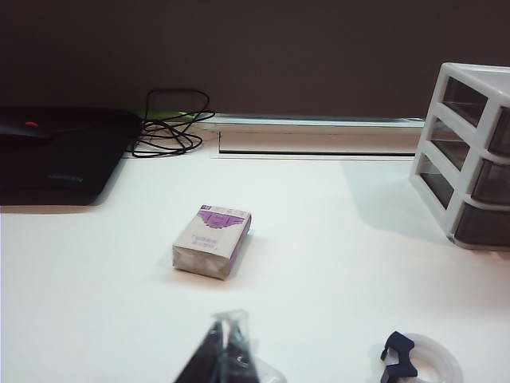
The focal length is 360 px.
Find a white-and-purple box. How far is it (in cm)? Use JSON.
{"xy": [213, 240], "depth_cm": 33.4}
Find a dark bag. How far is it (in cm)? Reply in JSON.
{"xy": [56, 155], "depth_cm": 46.0}
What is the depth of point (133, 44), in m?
0.611
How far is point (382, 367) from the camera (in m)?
0.262
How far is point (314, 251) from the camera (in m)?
0.368
